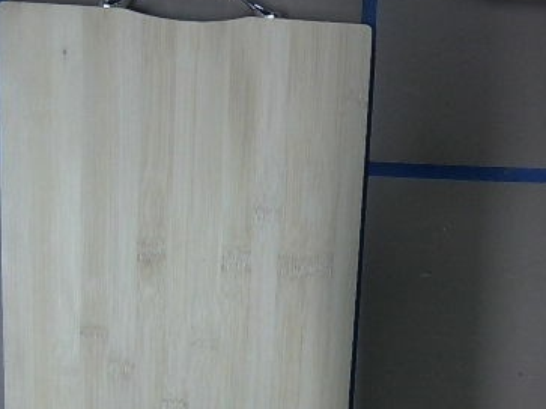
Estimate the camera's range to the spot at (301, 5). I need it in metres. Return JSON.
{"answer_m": 0.468}

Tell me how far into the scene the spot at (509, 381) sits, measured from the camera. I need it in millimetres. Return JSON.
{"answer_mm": 492}

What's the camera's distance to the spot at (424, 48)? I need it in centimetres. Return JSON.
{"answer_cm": 46.6}

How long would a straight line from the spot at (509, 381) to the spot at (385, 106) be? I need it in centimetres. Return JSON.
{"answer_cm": 21.9}

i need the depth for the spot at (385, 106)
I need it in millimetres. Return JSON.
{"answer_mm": 473}

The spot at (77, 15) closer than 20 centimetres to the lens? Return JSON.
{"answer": false}

